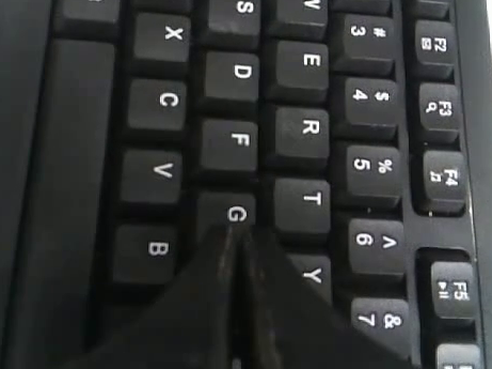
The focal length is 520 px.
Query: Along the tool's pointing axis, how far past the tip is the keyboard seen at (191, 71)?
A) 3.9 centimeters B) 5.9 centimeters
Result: A
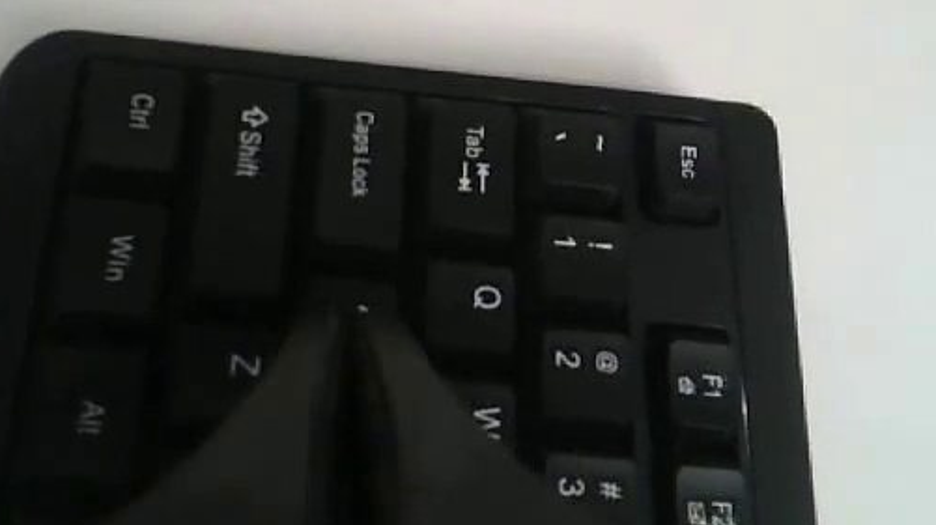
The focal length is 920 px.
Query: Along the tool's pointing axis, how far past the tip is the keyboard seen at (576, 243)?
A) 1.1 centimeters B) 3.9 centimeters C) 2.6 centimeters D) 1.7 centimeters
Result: B
